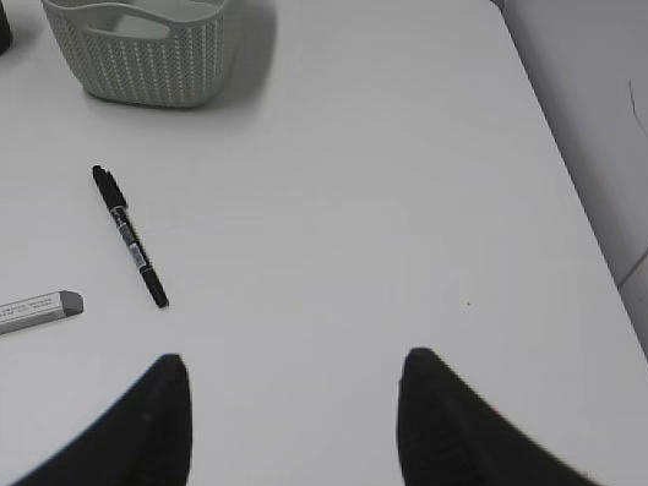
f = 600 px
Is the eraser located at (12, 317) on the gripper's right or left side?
Left
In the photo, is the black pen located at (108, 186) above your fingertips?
Yes
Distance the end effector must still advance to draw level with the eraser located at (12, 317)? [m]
0.234 meters
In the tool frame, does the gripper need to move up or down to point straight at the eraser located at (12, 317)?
Down
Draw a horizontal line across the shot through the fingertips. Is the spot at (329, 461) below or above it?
Below
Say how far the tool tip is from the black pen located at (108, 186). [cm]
36.8 centimeters
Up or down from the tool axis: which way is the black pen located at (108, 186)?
Down
